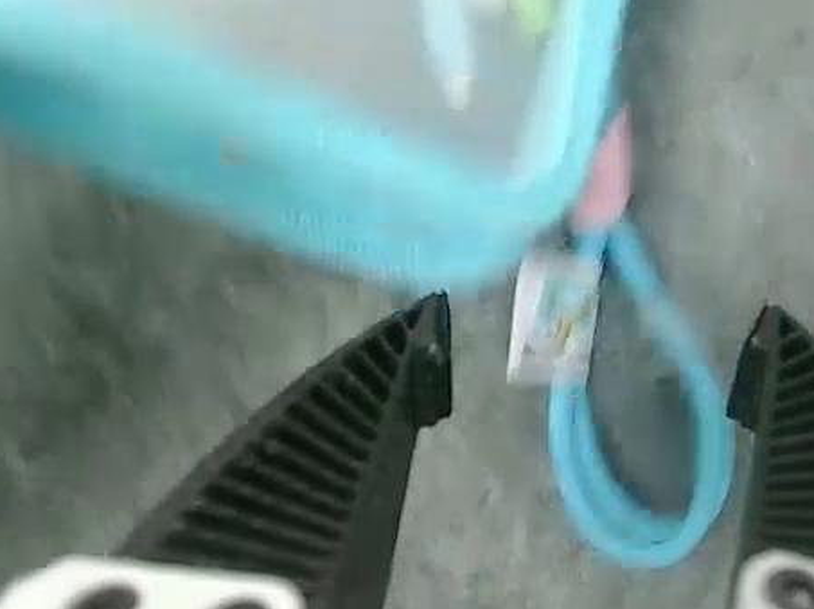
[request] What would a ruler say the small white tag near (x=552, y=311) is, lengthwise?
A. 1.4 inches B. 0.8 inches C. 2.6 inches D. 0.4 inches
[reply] A.
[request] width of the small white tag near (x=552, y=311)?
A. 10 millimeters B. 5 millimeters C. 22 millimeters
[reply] C.
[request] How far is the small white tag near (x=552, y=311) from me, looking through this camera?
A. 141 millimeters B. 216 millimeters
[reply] B.
